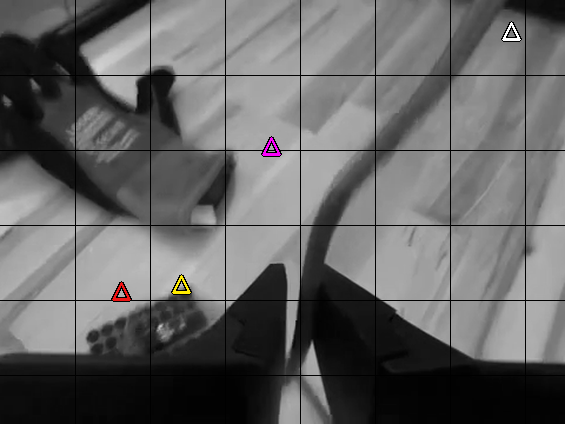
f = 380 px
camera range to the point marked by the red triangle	23.4 cm
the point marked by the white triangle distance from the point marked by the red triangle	45.2 cm
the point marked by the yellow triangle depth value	23.9 cm
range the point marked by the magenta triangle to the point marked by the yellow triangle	13.4 cm
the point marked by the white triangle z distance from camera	41.5 cm
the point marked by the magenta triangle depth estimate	31.1 cm
